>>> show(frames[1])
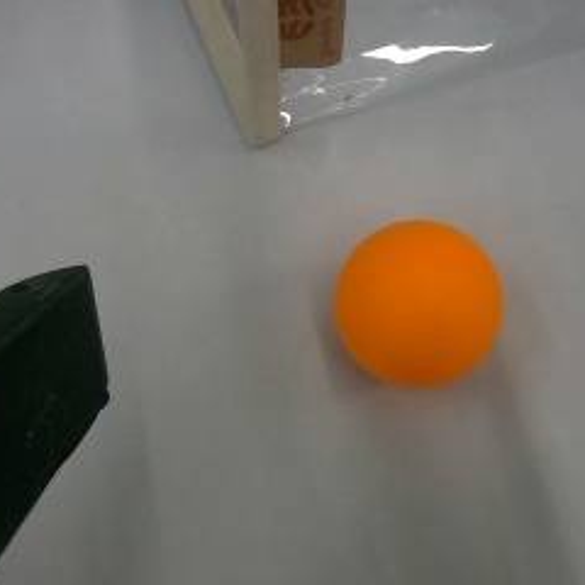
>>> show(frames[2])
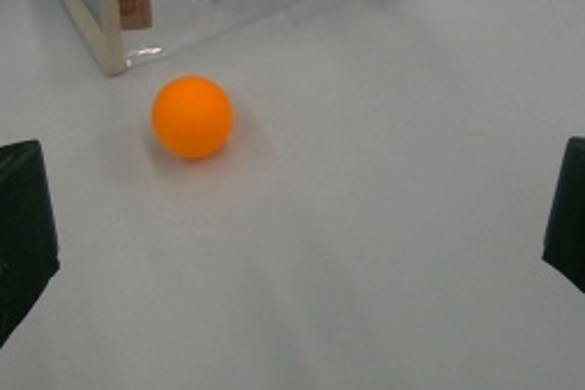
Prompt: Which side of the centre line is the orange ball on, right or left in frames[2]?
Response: left

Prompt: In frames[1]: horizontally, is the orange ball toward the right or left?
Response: right

